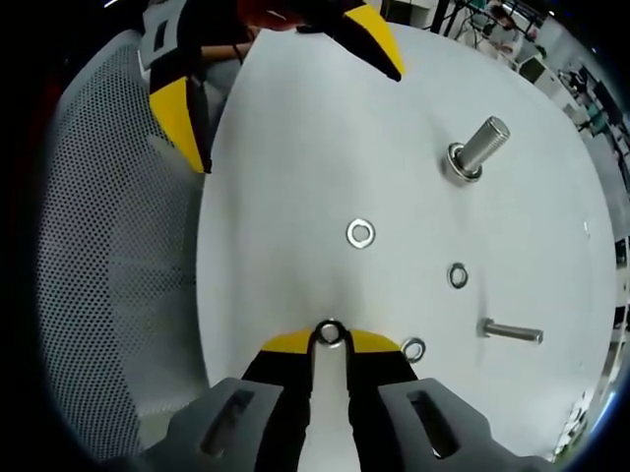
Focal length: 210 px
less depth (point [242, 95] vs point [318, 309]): Point [318, 309].
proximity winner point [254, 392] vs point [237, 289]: Point [254, 392].
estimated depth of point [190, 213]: 5.9 inches.
